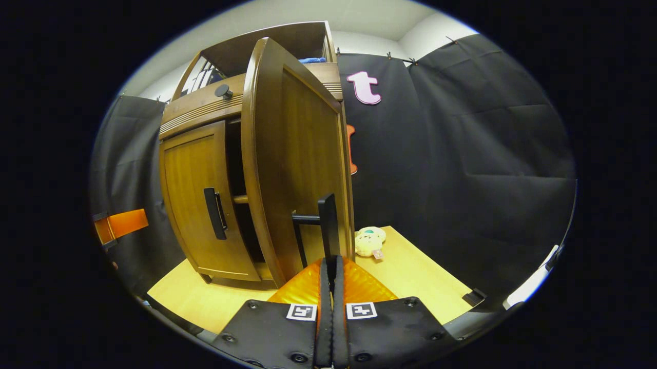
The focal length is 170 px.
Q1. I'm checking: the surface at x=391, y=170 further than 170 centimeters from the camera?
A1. No.

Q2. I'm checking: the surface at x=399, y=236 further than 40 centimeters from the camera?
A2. Yes.

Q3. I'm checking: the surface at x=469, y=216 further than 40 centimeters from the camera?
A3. Yes.

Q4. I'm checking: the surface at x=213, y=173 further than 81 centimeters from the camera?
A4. No.

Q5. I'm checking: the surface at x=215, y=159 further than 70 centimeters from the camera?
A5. No.

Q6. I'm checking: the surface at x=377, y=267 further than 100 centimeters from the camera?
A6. No.

